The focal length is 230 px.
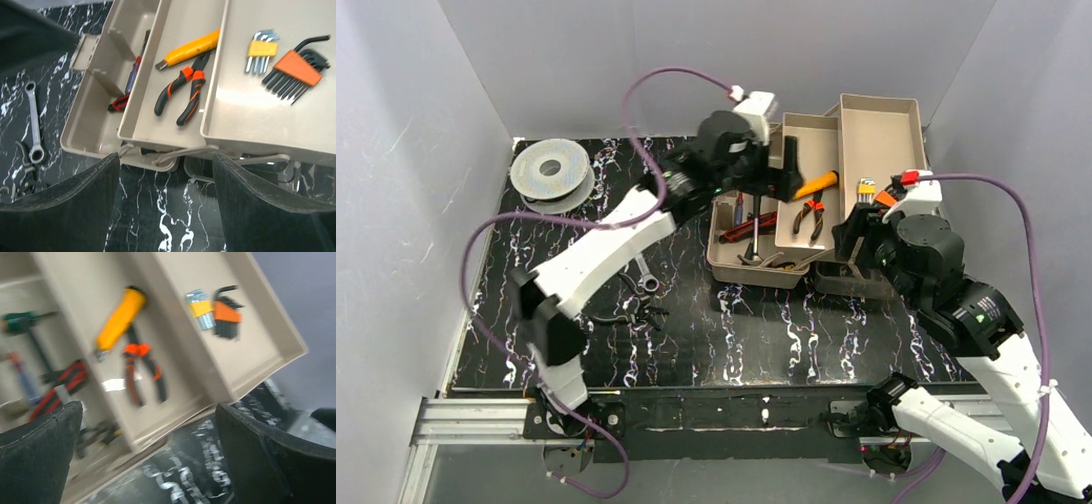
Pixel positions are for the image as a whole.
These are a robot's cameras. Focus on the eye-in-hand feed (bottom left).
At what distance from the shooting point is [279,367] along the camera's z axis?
361 mm

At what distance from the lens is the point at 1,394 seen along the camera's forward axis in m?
0.345

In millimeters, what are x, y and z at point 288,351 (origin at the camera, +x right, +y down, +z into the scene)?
(197, -42, 385)

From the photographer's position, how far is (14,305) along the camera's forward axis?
1.357ft

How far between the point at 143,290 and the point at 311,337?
1.358 feet

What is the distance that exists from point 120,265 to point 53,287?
0.129 meters

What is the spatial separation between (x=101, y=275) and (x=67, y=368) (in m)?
0.177

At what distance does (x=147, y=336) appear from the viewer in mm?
374

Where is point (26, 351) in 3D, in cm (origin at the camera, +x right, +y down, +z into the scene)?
(-26.6, -5.0, 40.7)

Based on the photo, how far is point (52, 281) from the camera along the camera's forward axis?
315 millimetres

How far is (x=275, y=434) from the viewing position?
0.312ft

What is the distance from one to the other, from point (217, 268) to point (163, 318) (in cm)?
12.4

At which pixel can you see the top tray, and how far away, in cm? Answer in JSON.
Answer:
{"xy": [247, 351], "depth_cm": 37.1}

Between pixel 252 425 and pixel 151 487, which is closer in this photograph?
pixel 252 425

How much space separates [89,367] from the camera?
321 millimetres

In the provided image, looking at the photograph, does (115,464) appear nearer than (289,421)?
Yes

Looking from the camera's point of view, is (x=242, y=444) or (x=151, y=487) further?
(x=151, y=487)

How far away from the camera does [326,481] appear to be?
59mm
